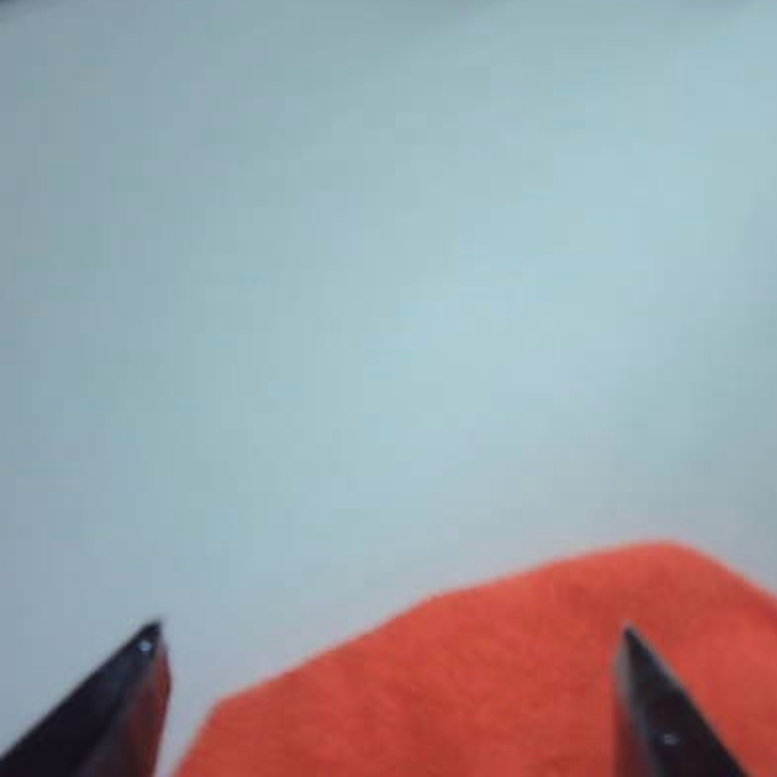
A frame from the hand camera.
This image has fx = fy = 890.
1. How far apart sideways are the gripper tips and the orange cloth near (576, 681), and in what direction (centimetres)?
Roughly 3.5cm to the right.
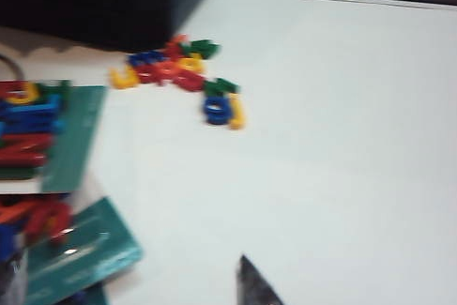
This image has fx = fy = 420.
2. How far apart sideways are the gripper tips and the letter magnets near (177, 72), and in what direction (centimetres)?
Roughly 1.2cm to the right.
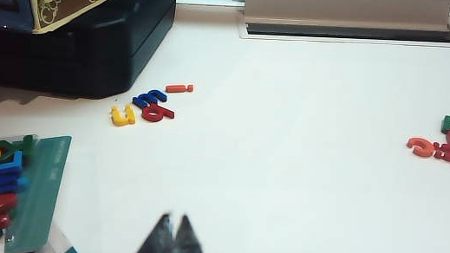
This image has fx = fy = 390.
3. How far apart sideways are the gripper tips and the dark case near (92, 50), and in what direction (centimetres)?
Roughly 11.6cm to the left.
